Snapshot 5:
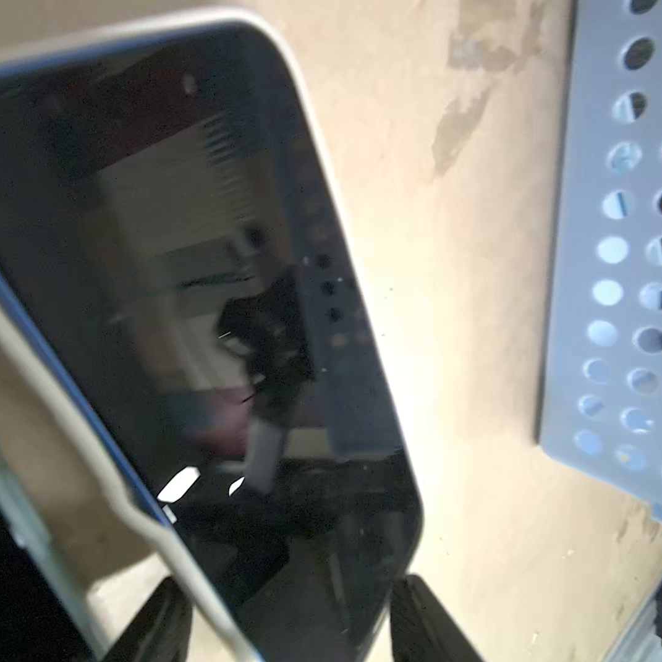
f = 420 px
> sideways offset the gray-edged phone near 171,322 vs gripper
Around 24 mm left.
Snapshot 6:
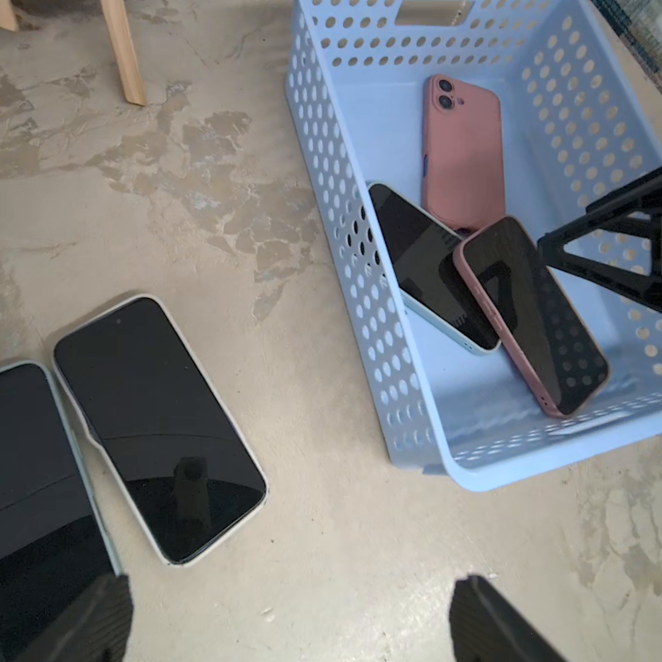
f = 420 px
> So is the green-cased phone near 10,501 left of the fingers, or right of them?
From what I can see, left.
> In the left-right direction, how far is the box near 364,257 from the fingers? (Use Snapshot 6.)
42 mm right.
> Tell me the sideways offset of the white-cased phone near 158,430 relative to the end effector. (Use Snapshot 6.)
Probably 82 mm left.
